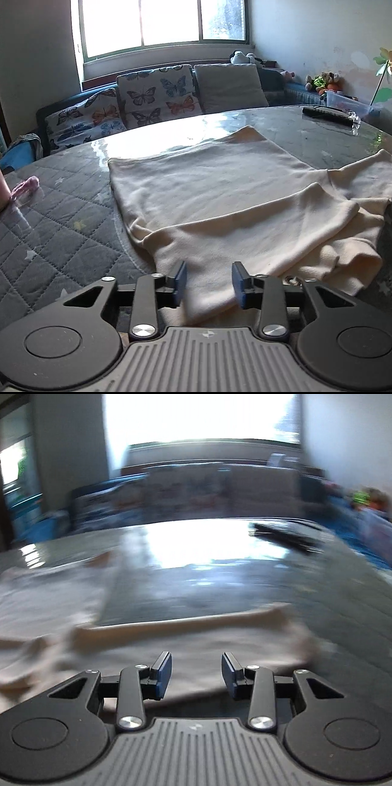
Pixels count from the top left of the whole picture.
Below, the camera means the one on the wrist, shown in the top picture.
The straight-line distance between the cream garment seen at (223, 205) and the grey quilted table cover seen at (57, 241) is 0.217 metres.
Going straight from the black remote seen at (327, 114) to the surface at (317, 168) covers 0.371 metres.
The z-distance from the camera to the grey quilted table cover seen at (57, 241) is 0.241 metres.
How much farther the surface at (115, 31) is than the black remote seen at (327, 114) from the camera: 1.404 metres.
